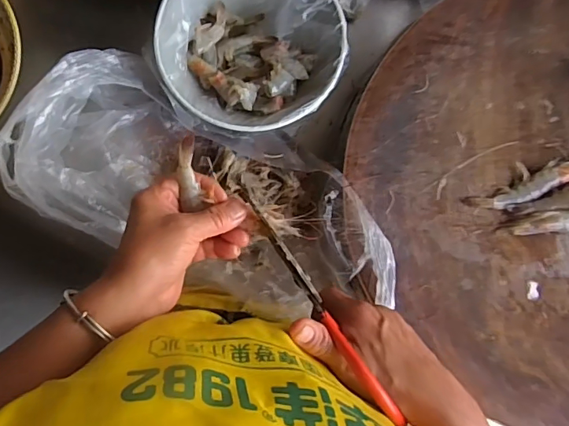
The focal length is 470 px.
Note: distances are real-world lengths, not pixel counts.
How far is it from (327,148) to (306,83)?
9.6cm

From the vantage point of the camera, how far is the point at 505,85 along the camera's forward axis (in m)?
0.500

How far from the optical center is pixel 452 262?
0.483m

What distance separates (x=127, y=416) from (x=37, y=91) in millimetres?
318

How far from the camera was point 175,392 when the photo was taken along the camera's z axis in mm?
231

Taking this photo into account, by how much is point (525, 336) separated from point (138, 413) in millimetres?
404

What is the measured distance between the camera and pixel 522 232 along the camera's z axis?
1.613 feet

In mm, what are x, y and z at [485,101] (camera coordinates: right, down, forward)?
(192, -110, 499)

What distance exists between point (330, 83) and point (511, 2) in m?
0.193

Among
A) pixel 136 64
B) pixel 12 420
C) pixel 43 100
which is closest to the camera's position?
pixel 12 420

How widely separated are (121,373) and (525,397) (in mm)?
402

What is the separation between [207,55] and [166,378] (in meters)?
0.359

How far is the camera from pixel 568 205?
1.622 ft

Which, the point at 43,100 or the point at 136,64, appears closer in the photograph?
the point at 43,100

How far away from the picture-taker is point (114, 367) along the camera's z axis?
0.249 metres

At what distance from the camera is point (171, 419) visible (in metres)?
0.216

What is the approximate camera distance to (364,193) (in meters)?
0.470

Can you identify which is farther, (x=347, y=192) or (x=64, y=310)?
(x=347, y=192)

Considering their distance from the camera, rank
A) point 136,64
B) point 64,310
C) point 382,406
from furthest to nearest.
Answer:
point 136,64 → point 382,406 → point 64,310

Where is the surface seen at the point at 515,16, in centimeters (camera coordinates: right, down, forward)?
(22.2, -19.6, 50.6)

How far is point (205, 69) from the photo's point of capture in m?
0.482

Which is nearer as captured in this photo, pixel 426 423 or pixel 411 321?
pixel 426 423

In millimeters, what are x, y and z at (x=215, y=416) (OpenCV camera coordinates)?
(-34, 97, 224)
